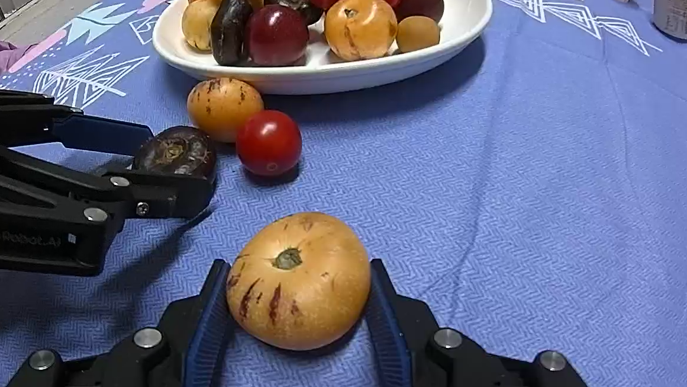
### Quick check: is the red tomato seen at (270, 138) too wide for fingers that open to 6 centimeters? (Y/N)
N

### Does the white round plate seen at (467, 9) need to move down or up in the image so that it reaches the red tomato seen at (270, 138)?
down

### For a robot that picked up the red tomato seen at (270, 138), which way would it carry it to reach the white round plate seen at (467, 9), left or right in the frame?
right

